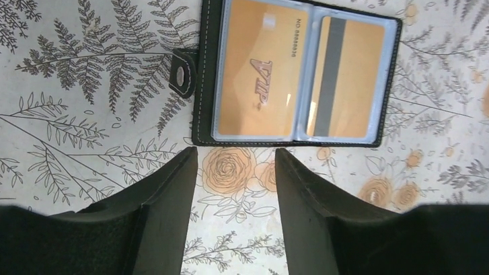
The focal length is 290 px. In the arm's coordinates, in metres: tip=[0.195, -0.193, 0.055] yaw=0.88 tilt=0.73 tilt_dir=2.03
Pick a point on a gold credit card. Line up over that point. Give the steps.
Gold credit card: at (266, 25)
Spot straight below the gripper: (215, 132)
Error right in the image ≈ 0.034 m
Error up in the image ≈ 0.067 m
Image right, in the arm's axes = (cos(yaw), sin(yaw)) = (cos(0.88), sin(0.88)) = (0.637, 0.771)
Image up, in the arm's axes = (-sin(yaw), cos(yaw)) = (-0.771, 0.637)
Move = error right × image right + error up × image up = 0.034 × (0.637, 0.771) + 0.067 × (-0.771, 0.637) = (-0.030, 0.069) m
New position = tip + move = (0.195, -0.193) + (-0.030, 0.069) = (0.165, -0.124) m
Distance to move = √((-0.030)² + 0.069²) = 0.075 m
Lined up before the move (within 0.02 m)? 0.075 ≥ 0.02, so no
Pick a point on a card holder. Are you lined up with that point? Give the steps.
Card holder: at (264, 105)
Spot straight below the gripper: (215, 132)
Error right in the image ≈ 0.033 m
Error up in the image ≈ 0.016 m
Image right, in the arm's axes = (cos(yaw), sin(yaw)) = (cos(0.88), sin(0.88)) = (0.637, 0.771)
Image up, in the arm's axes = (-sin(yaw), cos(yaw)) = (-0.771, 0.637)
Move = error right × image right + error up × image up = 0.033 × (0.637, 0.771) + 0.016 × (-0.771, 0.637) = (0.009, 0.036) m
New position = tip + move = (0.195, -0.193) + (0.009, 0.036) = (0.204, -0.157) m
Distance to move = √(0.009² + 0.036²) = 0.037 m
Lined up (within 0.02 m)? 0.037 ≥ 0.02, so no
